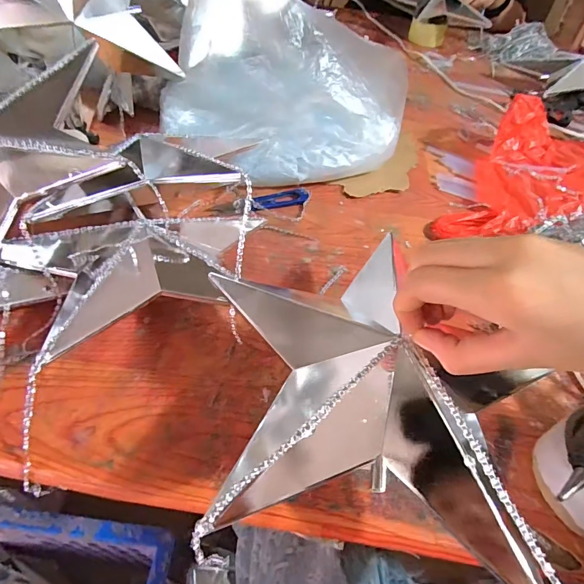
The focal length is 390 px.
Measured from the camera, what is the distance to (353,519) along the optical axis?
25.5 centimetres

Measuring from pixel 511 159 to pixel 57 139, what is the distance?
24.48 inches

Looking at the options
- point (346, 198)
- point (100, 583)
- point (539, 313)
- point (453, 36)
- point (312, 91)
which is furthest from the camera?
point (453, 36)

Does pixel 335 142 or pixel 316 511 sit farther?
pixel 335 142

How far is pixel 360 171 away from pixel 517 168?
0.778 ft

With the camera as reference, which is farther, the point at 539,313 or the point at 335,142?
the point at 335,142

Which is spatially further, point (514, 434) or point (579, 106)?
point (579, 106)

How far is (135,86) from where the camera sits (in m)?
0.572

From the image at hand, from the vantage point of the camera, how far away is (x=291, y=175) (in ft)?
1.549

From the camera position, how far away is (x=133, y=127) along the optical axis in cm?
57.5

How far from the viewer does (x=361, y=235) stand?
450 millimetres

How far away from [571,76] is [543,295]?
0.857 meters

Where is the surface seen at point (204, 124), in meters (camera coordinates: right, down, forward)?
(-0.105, -0.201, 0.467)

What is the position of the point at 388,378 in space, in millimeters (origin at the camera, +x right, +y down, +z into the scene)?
(55, 50, 223)

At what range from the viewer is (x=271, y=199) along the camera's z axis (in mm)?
469

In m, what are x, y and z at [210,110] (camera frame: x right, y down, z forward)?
(-0.099, -0.219, 0.470)

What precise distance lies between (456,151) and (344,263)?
34.2 centimetres

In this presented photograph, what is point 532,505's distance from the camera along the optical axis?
0.267 meters

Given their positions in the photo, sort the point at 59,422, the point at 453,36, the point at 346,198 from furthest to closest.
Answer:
the point at 453,36 > the point at 346,198 > the point at 59,422

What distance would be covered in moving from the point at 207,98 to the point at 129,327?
298mm

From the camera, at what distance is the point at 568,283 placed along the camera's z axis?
150 millimetres

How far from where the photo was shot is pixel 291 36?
41.4 centimetres

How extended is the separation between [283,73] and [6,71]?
0.316m
